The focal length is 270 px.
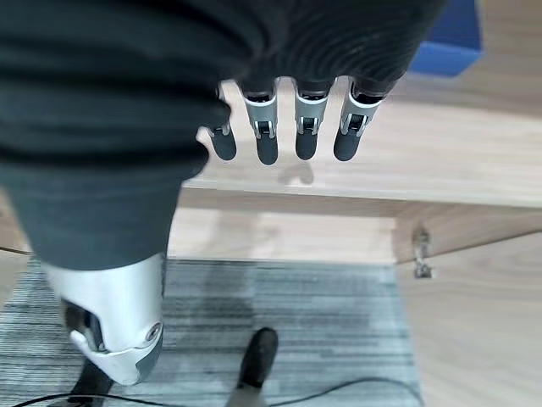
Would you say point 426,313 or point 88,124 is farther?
point 426,313

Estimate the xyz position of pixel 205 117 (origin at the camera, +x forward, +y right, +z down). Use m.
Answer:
(0.069, -0.014, -0.026)

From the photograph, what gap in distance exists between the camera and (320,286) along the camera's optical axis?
0.651m

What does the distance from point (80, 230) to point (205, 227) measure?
0.524m

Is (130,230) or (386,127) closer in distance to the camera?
(130,230)

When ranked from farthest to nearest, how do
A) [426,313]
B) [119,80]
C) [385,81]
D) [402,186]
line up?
[426,313] > [402,186] > [385,81] > [119,80]

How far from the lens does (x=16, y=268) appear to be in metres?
0.508

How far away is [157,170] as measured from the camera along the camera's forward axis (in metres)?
0.070

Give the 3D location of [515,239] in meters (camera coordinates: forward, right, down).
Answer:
(0.356, 0.345, 0.032)

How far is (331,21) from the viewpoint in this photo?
60 millimetres

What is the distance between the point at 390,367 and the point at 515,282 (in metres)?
0.369

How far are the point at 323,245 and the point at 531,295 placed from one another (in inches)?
13.59

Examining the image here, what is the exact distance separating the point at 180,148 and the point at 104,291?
0.071 m

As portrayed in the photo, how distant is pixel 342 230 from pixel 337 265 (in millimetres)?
99

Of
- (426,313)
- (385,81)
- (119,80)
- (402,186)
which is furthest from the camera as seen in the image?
(426,313)

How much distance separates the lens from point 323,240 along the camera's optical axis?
619 millimetres

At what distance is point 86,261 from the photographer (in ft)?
0.317

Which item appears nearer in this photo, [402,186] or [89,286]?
[89,286]

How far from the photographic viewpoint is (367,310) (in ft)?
2.115

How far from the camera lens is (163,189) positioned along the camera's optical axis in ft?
0.251

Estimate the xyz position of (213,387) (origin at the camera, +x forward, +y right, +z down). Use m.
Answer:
(0.584, -0.101, 0.377)

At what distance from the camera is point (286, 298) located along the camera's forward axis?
64.1 cm

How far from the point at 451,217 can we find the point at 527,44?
0.853 ft
